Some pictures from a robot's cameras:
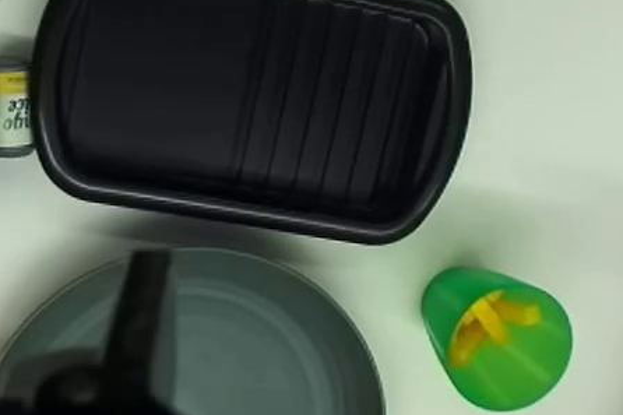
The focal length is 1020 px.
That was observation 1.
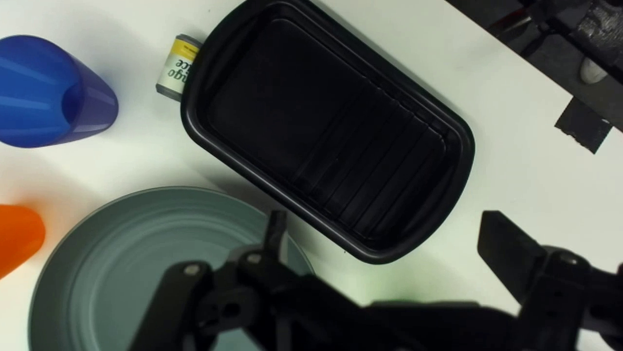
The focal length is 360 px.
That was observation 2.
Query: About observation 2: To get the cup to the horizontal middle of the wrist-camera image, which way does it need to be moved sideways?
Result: right
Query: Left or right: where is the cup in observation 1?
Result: right
